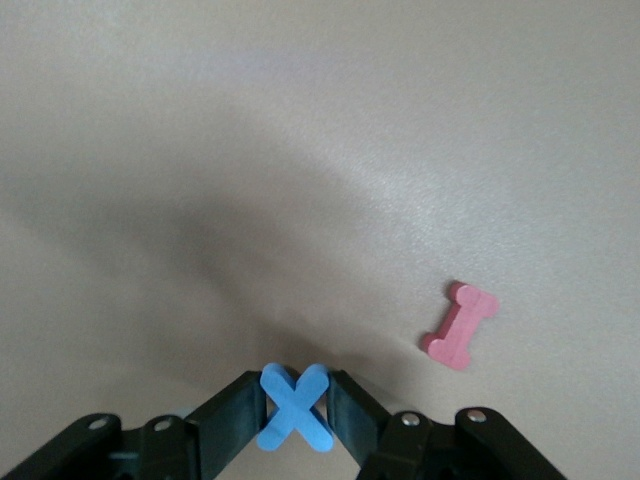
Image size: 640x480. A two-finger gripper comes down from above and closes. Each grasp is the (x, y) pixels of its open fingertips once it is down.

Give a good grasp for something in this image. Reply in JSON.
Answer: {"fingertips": [[401, 397], [523, 254]]}

